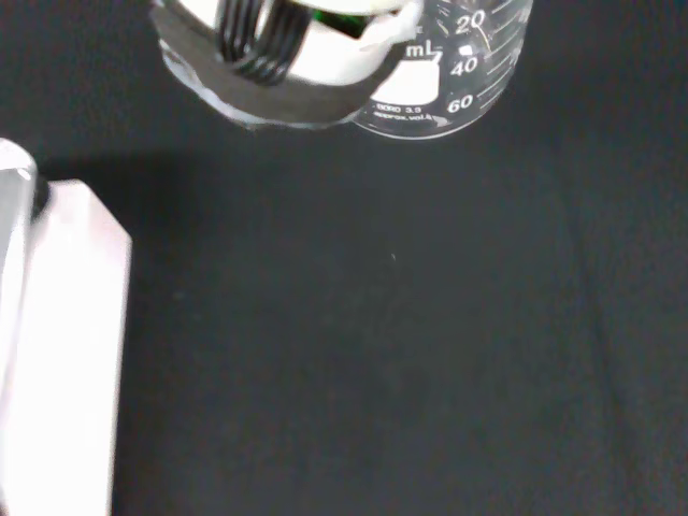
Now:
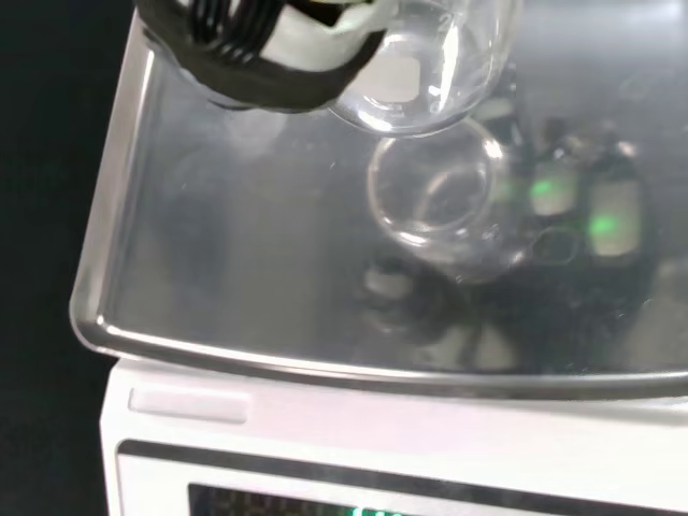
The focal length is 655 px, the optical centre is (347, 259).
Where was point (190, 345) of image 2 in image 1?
out of view
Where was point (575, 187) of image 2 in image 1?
out of view
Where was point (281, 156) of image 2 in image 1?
out of view
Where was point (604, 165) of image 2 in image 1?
out of view
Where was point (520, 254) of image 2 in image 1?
out of view
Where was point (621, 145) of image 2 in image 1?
out of view
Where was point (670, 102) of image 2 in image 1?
out of view
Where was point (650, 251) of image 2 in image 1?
out of view
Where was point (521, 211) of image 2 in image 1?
out of view
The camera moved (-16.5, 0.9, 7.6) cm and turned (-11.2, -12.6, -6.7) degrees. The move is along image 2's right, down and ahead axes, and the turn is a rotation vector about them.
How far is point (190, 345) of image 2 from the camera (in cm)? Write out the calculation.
Same point in image 1: out of view, so can't triangulate
Estimated depth ≈ 19.2 cm
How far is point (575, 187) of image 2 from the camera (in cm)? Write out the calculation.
Same point in image 1: out of view, so can't triangulate
Estimated depth ≈ 18.3 cm
